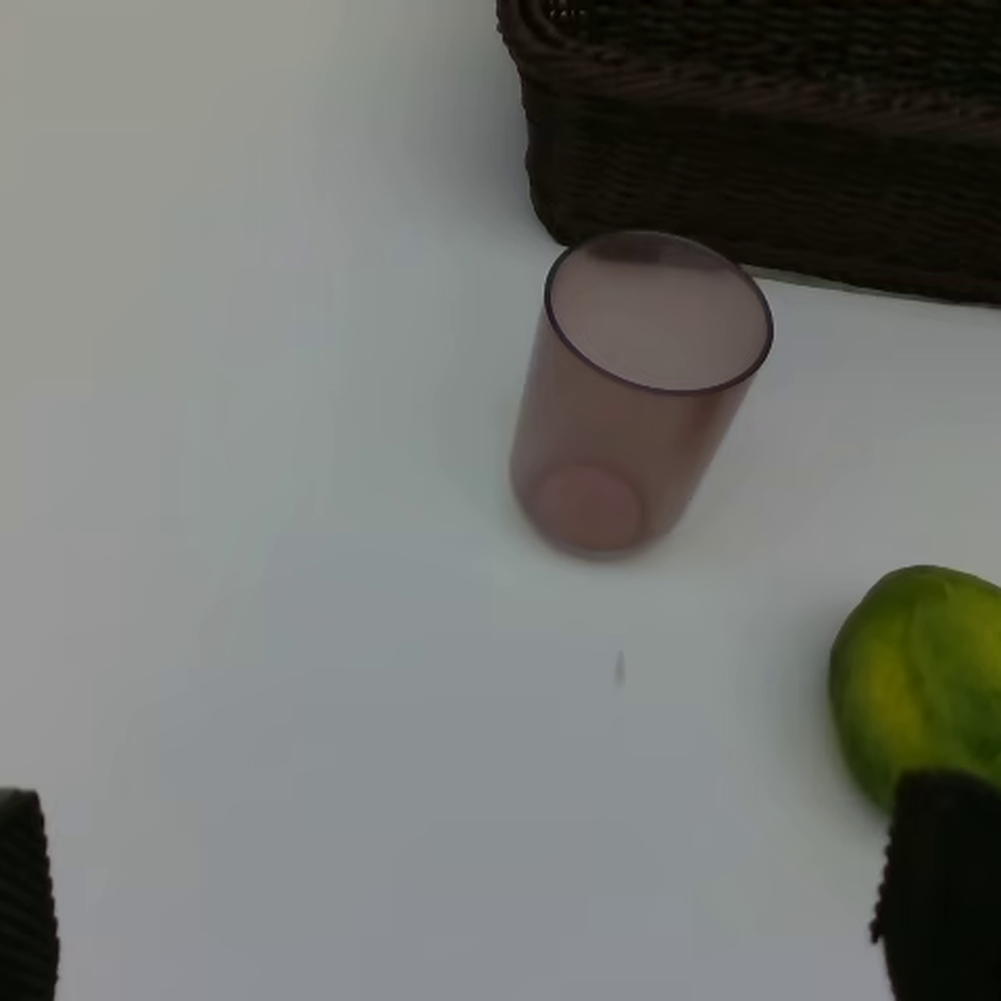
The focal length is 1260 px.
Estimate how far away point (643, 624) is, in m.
0.423
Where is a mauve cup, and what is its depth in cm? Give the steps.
Position in the image: (655, 332)
Edges: (540, 533), (695, 245)
Apparent size = √((695 − 540)² + (533 − 245)²) = 327 px
Actual size ≈ 10.7 cm
Depth = focal length × actual size / apparent size = 1260 × 10.7 / 327 = 41.2 cm
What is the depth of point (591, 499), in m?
0.403
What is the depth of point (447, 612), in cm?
41.8
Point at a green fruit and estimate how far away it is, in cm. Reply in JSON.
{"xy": [937, 666], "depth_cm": 36.3}
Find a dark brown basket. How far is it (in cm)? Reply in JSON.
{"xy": [887, 144], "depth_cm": 45.9}
